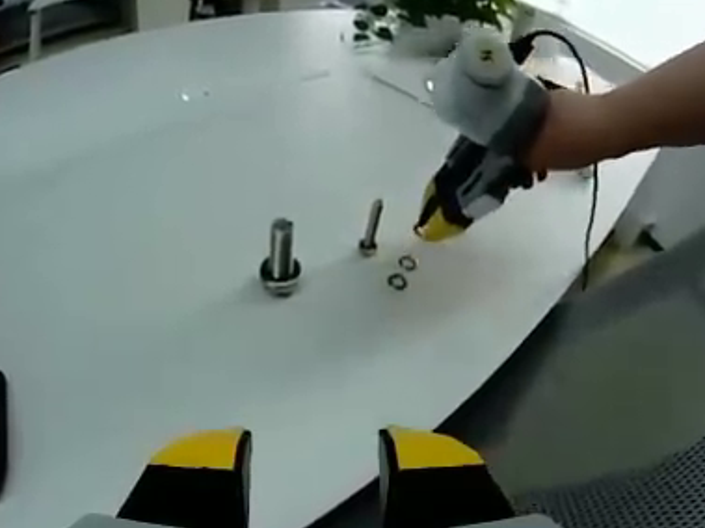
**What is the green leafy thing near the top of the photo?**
A plant

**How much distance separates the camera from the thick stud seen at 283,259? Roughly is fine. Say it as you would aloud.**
twelve inches

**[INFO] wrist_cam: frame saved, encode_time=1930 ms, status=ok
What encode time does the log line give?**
The log line gives an encode time of 1930 ms.

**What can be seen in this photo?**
Two bolts, small rings, a white table, a person's arm, gripper devices, a cable and a plant

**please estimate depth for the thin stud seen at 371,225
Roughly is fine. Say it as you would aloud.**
fourteen inches

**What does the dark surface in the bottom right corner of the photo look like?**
It has a mesh-like texture with lots of small holes.

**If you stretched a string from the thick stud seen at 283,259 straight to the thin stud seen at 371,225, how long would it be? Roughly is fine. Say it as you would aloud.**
four inches

